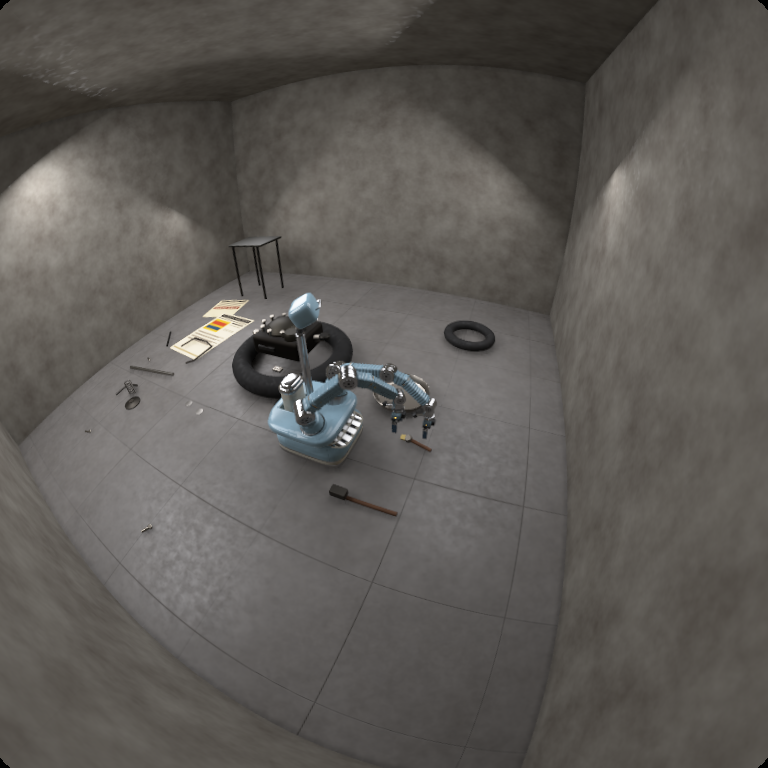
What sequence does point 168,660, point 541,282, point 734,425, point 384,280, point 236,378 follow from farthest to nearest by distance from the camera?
point 384,280, point 541,282, point 236,378, point 168,660, point 734,425

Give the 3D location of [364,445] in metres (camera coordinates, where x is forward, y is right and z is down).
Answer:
(2.140, -0.131, 0.413)

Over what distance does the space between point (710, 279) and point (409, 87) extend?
3742 millimetres

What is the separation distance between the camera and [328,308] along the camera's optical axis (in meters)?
3.77

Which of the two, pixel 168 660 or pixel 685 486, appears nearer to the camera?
pixel 685 486

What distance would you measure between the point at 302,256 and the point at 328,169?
1418 millimetres

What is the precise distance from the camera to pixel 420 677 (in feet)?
3.35

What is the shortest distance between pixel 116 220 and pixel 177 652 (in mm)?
4139

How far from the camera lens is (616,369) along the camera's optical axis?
1.47 m

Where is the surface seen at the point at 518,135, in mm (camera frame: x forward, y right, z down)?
(2605, 1482, -2738)

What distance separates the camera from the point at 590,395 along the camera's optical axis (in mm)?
1818

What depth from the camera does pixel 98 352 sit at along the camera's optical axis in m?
2.77

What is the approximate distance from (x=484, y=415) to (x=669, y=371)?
4.968 ft

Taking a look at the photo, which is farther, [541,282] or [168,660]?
[541,282]

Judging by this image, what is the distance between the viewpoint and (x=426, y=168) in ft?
10.58

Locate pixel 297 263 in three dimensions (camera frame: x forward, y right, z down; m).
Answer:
(4.672, -1.346, -1.875)

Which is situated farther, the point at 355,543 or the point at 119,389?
the point at 119,389

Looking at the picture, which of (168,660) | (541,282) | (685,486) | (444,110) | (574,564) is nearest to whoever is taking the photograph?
(685,486)

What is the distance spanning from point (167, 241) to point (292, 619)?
4.41 metres

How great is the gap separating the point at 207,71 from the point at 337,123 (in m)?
1.80

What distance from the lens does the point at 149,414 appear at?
2308 mm

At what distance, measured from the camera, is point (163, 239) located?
3.25 meters

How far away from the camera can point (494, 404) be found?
8.056 ft
